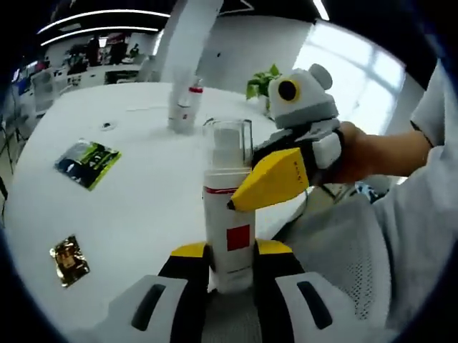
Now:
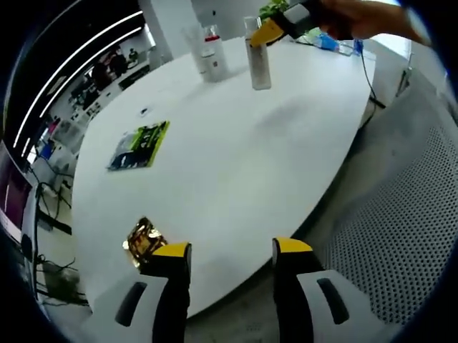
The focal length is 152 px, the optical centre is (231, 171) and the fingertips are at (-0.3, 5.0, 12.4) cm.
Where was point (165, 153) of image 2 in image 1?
[107, 184]
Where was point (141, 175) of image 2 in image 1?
[81, 193]
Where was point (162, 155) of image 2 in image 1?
[103, 185]
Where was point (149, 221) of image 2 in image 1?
[77, 242]
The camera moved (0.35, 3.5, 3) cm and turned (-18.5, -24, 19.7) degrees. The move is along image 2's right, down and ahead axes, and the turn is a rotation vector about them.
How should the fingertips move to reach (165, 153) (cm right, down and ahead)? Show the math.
Match in image 1: (107, 184)
Lens distortion: too large to triangulate
Estimated depth ≈ 23.9 cm
Right of the camera ≈ -11.2 cm
Down from the camera ≈ -3.1 cm
From the fingertips = (right, down, depth) − fingertips = (-11.2, -3.1, 23.9) − (-0.3, 5.0, 12.4) = (-10.9, -8.1, 11.5) cm
Would closing now pinch that exact spot? no
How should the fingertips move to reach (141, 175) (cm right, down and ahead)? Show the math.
Match in image 1: (81, 193)
Lens distortion: too large to triangulate
Estimated depth ≈ 22.5 cm
Right of the camera ≈ -15.3 cm
Down from the camera ≈ 0.6 cm
From the fingertips = (right, down, depth) − fingertips = (-15.3, 0.6, 22.5) − (-0.3, 5.0, 12.4) = (-15.0, -4.4, 10.1) cm
Would closing now pinch that exact spot? no
